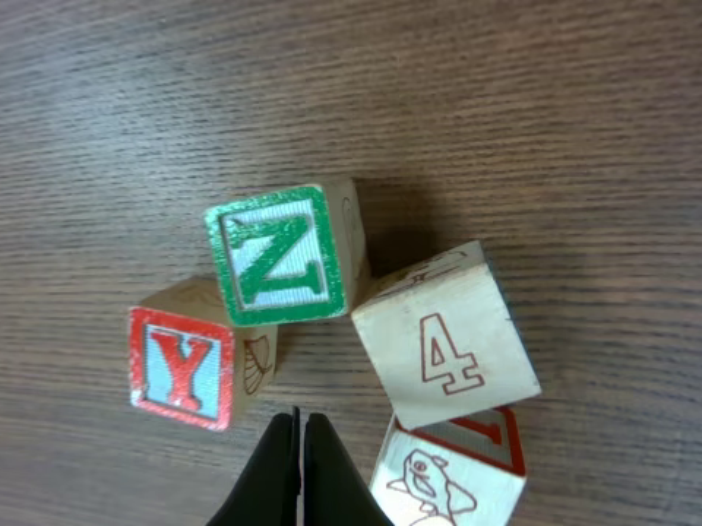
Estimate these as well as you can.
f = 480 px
1. Tell me how far into the scene point (457, 263) sits, measured from the camera. I need it in cm. Tell me briefly.
The picture puts point (457, 263) at a depth of 10.5 centimeters.
2. How much distance separates the camera from point (616, 218)? I need it in cm. Tell me briefly.
The picture puts point (616, 218) at a depth of 11.7 centimeters.
3. Point (192, 176) and point (51, 379): which is further from the camera? Answer in a sentence.
When point (192, 176) and point (51, 379) are compared by camera distance, the farther is point (51, 379).
4. What's the as-the-crow-flies distance from point (196, 475) to point (192, 176)? I need it in cm. Answer in a sentence.
Measured point to point, point (196, 475) and point (192, 176) are 10.4 centimeters apart.
5. Tell me how far it is between point (357, 450) and point (616, 218). I need it in cm. Tell me briefly.
The 3D distance between point (357, 450) and point (616, 218) comes to 9.5 centimeters.
